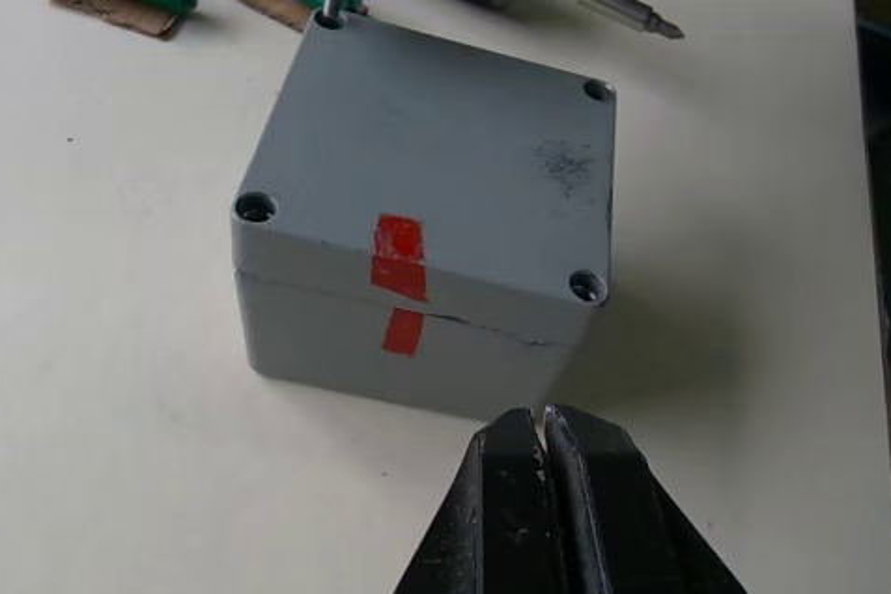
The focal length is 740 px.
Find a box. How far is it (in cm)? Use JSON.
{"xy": [423, 210], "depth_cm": 15.0}
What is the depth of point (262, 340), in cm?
17.2
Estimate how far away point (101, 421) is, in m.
0.174
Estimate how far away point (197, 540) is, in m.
0.165
